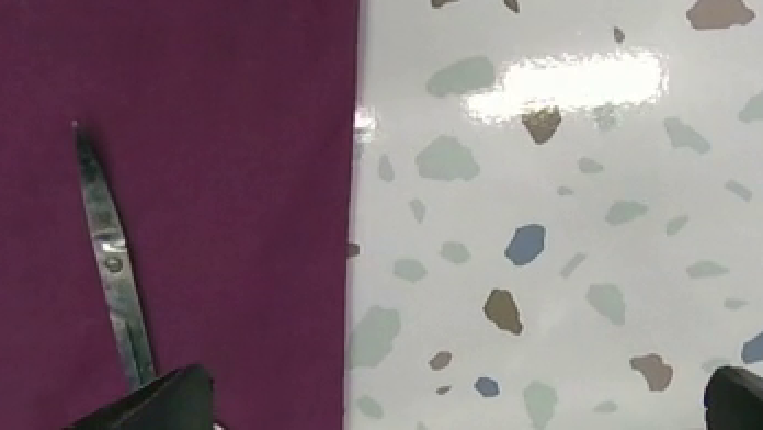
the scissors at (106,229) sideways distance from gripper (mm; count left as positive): 111
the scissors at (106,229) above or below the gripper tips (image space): above
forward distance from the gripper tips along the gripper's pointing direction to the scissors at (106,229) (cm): 10.2
